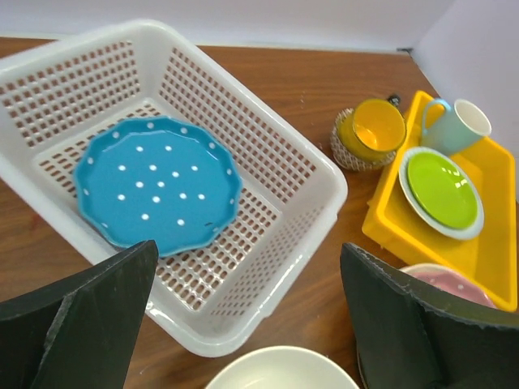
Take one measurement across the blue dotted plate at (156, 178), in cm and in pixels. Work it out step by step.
Real size ≈ 19.1 cm
Edges: (76, 167), (238, 202)
Size in pixels = √((238 - 76)² + (202 - 167)²) = 166 px
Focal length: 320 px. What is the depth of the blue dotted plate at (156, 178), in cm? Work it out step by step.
Depth = focal length · real size / size in pixels = 320 · 19.1 / 166 = 36.8 cm
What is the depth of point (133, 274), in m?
0.120
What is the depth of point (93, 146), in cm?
37.6
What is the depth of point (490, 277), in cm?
50.2
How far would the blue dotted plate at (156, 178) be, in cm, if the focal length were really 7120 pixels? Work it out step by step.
Depth = focal length · real size / size in pixels = 7120 · 19.1 / 166 = 819.2 cm
